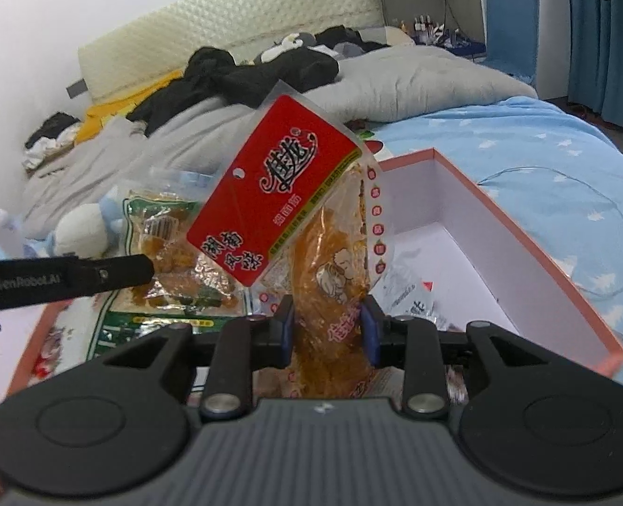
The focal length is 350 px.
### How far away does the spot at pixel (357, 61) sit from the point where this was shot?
37.8 inches

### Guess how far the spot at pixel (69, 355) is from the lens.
17.3 inches

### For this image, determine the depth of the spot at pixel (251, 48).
65.5 inches

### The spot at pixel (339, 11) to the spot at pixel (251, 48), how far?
21.3 inches

